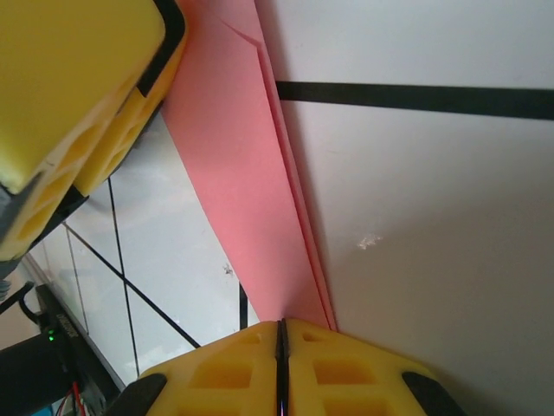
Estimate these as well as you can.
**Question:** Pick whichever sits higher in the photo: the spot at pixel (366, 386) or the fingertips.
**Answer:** the fingertips

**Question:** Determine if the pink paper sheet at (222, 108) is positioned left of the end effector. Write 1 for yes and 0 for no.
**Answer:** 1

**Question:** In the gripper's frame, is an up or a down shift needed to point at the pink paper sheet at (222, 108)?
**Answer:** up

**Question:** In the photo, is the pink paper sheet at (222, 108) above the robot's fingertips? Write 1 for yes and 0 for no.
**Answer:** 1

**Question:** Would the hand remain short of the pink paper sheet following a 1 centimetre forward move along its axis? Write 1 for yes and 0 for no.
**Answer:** 1

